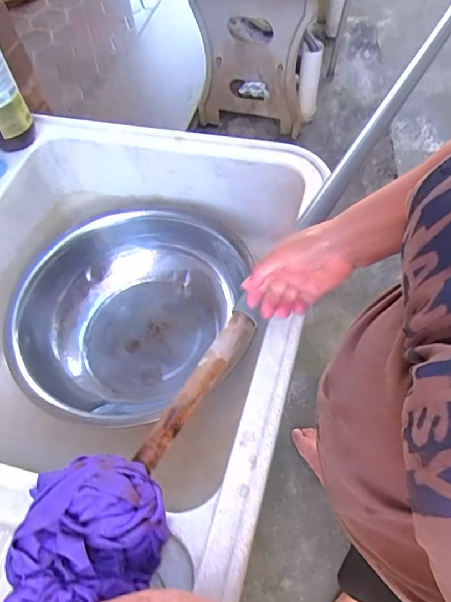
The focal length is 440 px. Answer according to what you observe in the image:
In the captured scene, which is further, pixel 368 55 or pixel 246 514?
pixel 368 55

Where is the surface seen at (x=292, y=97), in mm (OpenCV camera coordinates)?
(247, -734, 1699)

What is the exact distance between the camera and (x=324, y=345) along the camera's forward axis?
1.310 metres

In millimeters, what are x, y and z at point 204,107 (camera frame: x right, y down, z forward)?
(-80, -735, 1792)

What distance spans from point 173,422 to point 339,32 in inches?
72.12

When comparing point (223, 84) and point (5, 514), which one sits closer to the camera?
point (5, 514)

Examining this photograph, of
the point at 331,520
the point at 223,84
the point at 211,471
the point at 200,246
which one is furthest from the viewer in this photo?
the point at 223,84

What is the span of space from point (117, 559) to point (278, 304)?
0.315 meters

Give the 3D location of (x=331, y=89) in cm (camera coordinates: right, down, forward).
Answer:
(42.9, -84.3, 187.5)

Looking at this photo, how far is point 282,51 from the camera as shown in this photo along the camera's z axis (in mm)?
1519

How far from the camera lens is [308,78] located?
65.03 inches

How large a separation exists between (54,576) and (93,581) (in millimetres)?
35

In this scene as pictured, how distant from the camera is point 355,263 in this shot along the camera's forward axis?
1.484 feet

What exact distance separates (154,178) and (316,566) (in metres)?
0.972

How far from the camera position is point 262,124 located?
1856mm

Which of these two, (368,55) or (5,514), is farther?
(368,55)

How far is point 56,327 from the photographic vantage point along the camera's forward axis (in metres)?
0.797

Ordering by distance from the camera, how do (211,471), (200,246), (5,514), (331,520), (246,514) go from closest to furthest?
(246,514) < (5,514) < (211,471) < (200,246) < (331,520)

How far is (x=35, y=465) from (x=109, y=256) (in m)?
0.391

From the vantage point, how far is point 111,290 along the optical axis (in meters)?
0.857

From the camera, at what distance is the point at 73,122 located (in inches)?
32.09

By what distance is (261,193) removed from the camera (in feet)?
2.511

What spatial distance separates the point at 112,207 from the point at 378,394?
736mm
